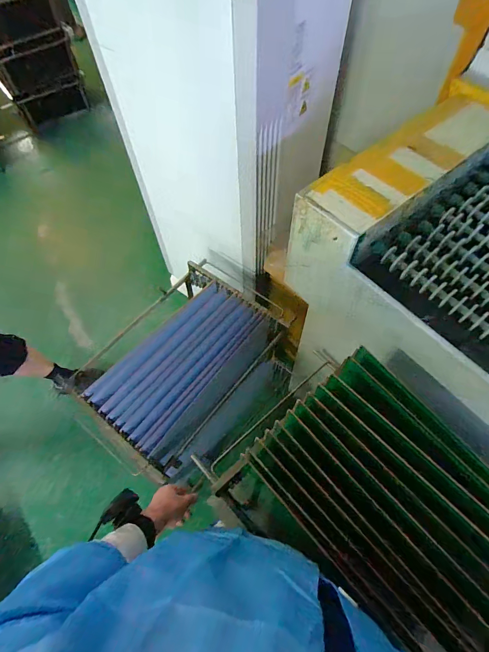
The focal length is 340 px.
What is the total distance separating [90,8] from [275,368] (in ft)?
3.74

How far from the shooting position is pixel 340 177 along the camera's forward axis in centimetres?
62.9

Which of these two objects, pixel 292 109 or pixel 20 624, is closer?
pixel 20 624

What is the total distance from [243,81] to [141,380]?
2.501 ft

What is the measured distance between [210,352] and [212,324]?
103mm

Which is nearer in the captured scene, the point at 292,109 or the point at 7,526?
the point at 292,109

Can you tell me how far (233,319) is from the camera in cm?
105.9

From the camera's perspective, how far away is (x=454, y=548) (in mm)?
464

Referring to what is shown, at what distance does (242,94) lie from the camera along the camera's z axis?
728mm

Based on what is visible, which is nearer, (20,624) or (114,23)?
(20,624)

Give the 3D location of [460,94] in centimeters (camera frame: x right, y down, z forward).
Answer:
(46.4, -49.8, 73.7)

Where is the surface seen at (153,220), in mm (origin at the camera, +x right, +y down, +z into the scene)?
(-380, -441, 1439)

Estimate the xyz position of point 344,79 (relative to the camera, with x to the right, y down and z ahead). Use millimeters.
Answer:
(304, -749, 1045)

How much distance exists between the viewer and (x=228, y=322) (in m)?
1.05

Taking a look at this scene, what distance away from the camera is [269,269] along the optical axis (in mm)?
1213

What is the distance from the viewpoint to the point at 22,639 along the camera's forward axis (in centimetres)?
29.0

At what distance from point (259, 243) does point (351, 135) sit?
45.3 cm

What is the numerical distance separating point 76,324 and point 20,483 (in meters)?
0.96

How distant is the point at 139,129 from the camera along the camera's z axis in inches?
45.49

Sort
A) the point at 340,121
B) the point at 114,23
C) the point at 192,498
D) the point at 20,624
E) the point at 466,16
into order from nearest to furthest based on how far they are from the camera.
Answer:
the point at 20,624, the point at 192,498, the point at 466,16, the point at 114,23, the point at 340,121

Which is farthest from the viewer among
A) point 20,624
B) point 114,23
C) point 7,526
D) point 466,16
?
point 7,526

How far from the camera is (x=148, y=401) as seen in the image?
36.80 inches

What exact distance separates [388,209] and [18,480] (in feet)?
5.17
